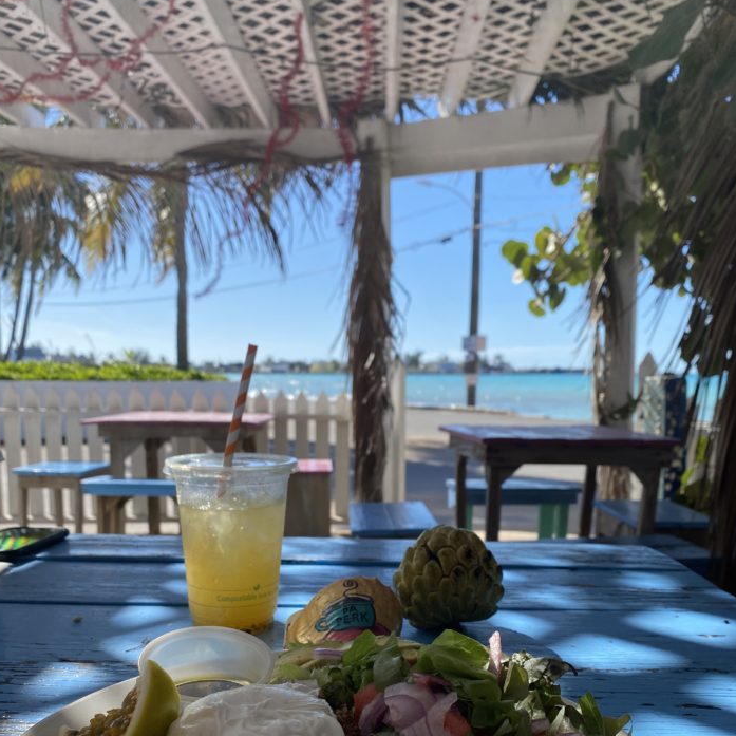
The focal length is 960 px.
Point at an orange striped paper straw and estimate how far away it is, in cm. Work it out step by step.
Pixel: (239, 407)
Opposite edges: (226, 465), (252, 346)
Span in the image = sqrt((252 - 226)^2 + (465 - 346)^2) = 122 px
Real span: about 8.7 cm
Depth = focal length * real span / span in the image = 960 * 8.7 / 122 = 68.5 cm
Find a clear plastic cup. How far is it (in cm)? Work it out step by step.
Pixel: (232, 534)
Opposite edges: (234, 456), (237, 629)
Span in the image = sqrt((237 - 234)^2 + (629 - 456)^2) = 173 px
Real span: about 12.3 cm
Depth = focal length * real span / span in the image = 960 * 12.3 / 173 = 68.3 cm
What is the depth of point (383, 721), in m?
0.431
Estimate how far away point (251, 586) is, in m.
0.684
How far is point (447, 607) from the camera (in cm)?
67.4
